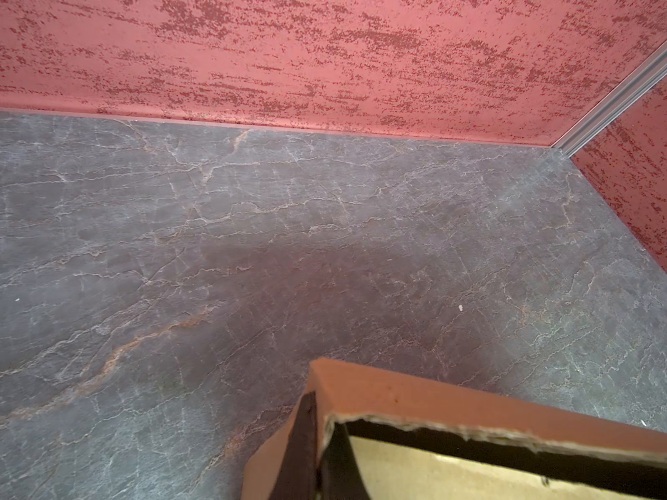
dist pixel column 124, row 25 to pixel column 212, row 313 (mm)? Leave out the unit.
300

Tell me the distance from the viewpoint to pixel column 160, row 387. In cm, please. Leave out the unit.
21.5

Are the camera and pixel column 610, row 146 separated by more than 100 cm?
no

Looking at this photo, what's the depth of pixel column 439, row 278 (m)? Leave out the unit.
0.358

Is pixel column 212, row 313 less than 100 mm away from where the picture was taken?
no

